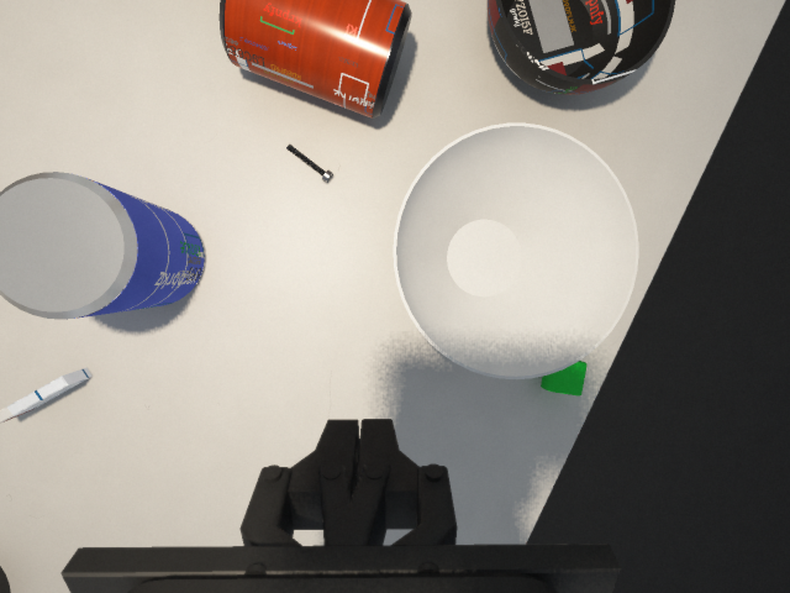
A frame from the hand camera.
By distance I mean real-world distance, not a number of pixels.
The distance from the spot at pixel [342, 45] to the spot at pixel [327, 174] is 0.089 metres.
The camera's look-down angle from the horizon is 83°.
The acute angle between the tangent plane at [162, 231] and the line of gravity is 0°.
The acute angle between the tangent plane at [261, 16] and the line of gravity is 60°.
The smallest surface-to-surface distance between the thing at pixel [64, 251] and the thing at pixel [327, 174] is 0.091 metres.
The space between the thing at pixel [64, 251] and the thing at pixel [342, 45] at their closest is 0.110 metres.
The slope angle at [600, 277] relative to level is 59°.
